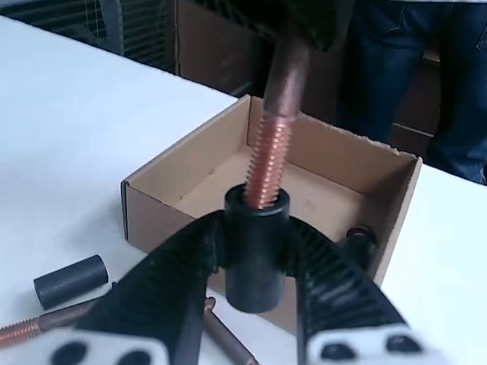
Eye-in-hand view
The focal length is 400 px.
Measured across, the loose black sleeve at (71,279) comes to 18 millimeters.
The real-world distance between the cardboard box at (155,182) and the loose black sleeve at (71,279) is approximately 82 millimeters.
